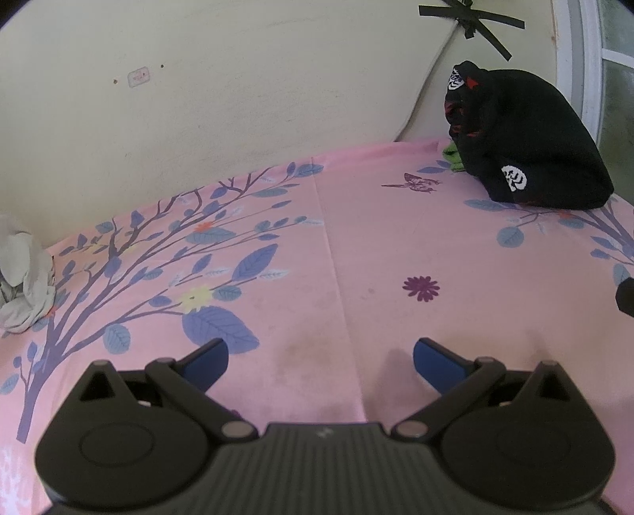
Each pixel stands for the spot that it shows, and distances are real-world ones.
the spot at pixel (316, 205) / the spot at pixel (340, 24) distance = 299 mm.
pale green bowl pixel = Not visible.
